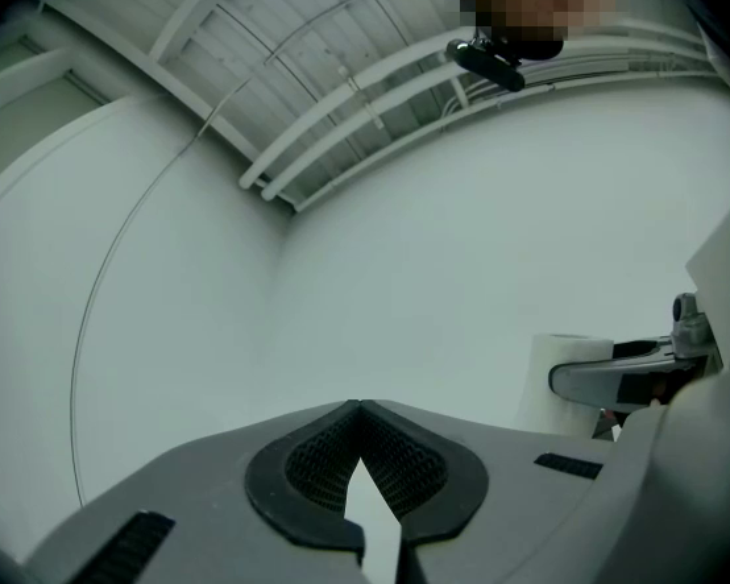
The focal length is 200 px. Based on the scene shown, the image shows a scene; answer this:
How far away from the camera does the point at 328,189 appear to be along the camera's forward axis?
121.6cm

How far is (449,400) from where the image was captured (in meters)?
0.43

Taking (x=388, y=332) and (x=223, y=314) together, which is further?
(x=223, y=314)

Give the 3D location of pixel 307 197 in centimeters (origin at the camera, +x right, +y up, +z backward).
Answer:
(-43.3, 74.0, -142.7)

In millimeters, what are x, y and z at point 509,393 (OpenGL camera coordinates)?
(332, -224, -368)

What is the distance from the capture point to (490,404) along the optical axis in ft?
1.25

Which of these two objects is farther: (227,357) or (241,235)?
(241,235)

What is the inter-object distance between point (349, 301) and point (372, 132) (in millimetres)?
1279

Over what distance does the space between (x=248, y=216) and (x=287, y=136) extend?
22.00 inches

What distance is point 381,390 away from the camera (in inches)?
20.98

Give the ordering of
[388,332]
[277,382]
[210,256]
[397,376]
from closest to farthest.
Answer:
[397,376] → [388,332] → [277,382] → [210,256]

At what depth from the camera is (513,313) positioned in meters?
0.45

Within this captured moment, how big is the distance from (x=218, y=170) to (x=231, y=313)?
97.0cm

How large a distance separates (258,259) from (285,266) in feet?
0.58

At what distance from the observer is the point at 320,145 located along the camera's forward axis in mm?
1005

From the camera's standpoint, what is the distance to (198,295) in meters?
0.74

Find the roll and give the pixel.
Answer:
[543,402]

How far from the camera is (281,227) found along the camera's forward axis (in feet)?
4.60
